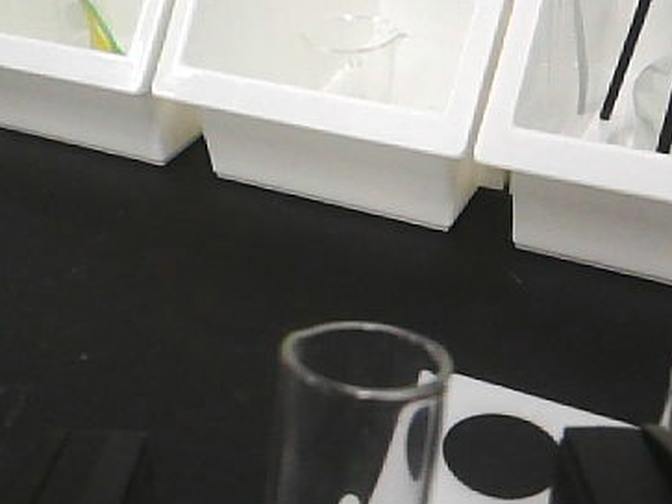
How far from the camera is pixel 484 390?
198 mm

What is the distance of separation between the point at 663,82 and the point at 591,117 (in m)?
0.070

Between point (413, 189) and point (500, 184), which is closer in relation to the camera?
point (413, 189)

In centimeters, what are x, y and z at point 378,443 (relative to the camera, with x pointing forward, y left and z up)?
(9.0, -0.4, -1.9)

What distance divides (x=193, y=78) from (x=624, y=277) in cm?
20.8

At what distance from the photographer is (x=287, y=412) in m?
0.095

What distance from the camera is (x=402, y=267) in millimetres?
397

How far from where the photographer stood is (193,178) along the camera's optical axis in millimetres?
467

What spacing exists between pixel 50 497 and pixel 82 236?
1.133ft

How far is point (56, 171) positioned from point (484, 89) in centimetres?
23.6

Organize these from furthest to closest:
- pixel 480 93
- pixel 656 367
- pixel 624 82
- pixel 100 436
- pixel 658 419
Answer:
pixel 624 82 > pixel 480 93 > pixel 656 367 > pixel 658 419 > pixel 100 436

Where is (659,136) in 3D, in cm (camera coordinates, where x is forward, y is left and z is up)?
(39.0, -13.8, 4.9)

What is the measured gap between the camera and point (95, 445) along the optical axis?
10.7 cm

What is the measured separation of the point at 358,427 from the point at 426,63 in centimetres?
50.5

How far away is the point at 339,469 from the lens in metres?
0.094

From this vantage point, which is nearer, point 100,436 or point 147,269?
point 100,436

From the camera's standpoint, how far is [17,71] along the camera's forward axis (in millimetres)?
462

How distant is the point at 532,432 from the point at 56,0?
0.445 meters

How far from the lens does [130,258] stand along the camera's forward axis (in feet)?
1.348

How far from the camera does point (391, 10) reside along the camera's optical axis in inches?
23.13

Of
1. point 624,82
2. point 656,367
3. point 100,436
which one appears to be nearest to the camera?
point 100,436

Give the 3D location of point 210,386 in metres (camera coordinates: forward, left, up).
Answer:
(0.339, 0.046, -0.050)
